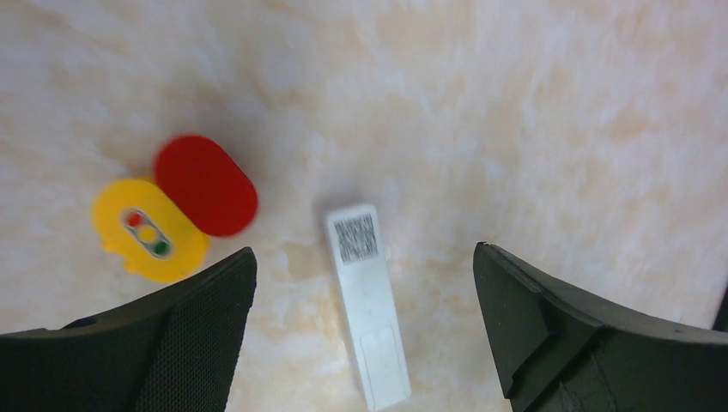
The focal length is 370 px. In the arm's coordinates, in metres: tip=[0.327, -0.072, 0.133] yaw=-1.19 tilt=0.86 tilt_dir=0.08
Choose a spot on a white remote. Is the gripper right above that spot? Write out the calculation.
White remote: pixel (352, 222)
Spot straight below the gripper: (315, 224)
Error right in the picture ≈ 0.022 m
Error up in the picture ≈ 0.003 m
Picture right, in the arm's axes = (cos(yaw), sin(yaw)) = (cos(-1.19), sin(-1.19)) = (0.372, -0.928)
Picture up, in the arm's axes = (-sin(yaw), cos(yaw)) = (0.928, 0.372)
Move = error right × picture right + error up × picture up = 0.022 × (0.372, -0.928) + 0.003 × (0.928, 0.372) = (0.011, -0.019) m
Goal = tip + move = (0.327, -0.072) + (0.011, -0.019) = (0.338, -0.091) m
Distance to move = √(0.011² + (-0.019)²) = 0.022 m
Lined up (within 0.02 m)? 0.022 ≥ 0.02, so no
